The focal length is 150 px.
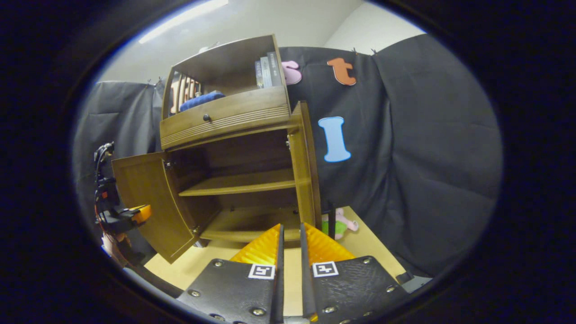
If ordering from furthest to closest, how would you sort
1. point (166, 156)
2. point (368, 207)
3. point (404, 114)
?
point (368, 207)
point (404, 114)
point (166, 156)

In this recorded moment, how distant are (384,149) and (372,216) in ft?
1.96

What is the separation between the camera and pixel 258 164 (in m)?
0.81

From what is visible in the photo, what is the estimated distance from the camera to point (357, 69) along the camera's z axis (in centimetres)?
73.9

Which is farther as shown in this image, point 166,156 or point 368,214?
point 368,214

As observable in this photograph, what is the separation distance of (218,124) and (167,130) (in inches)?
10.72

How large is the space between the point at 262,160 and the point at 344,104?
64.1 centimetres

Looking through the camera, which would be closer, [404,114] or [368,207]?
[404,114]

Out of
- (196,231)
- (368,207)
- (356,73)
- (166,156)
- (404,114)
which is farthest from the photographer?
(368,207)

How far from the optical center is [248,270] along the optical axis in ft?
0.21

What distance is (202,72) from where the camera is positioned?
58.7 cm

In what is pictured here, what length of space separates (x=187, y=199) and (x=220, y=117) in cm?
49.2

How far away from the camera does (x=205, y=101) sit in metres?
0.44

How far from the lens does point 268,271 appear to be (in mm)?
64

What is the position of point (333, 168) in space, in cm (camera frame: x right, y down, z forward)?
(28.3, 1.8, 85.8)

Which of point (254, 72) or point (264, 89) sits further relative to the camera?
point (254, 72)

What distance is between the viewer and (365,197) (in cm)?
91.4

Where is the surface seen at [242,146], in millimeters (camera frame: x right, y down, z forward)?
(-260, -129, 788)

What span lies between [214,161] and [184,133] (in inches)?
15.74

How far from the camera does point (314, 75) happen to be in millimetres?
736

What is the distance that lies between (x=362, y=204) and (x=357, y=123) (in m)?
0.65

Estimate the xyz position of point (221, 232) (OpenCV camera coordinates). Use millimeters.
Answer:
(-353, 399, 632)

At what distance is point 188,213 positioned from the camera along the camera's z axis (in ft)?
1.83
